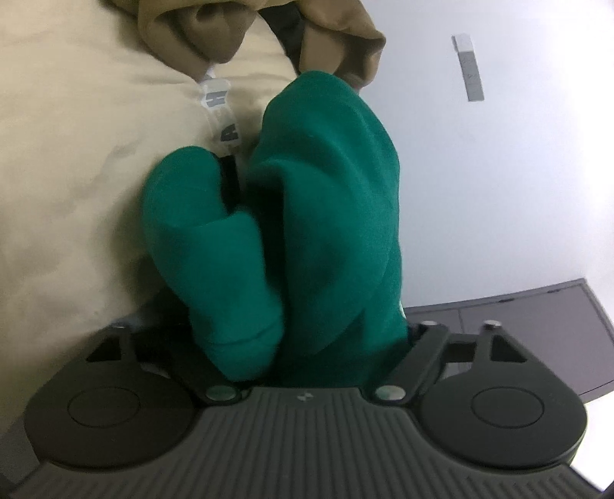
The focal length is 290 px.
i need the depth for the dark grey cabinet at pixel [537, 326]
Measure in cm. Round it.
Its depth is about 125 cm.

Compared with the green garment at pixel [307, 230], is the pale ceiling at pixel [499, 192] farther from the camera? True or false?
True.

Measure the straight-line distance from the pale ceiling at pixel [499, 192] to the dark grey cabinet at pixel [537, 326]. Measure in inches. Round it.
It comes to 33 in.

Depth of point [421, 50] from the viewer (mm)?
Estimated at 1104 mm.

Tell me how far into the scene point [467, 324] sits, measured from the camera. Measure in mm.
About 1513 mm.

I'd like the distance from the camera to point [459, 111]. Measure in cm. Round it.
Point [459, 111] sits about 121 cm away.

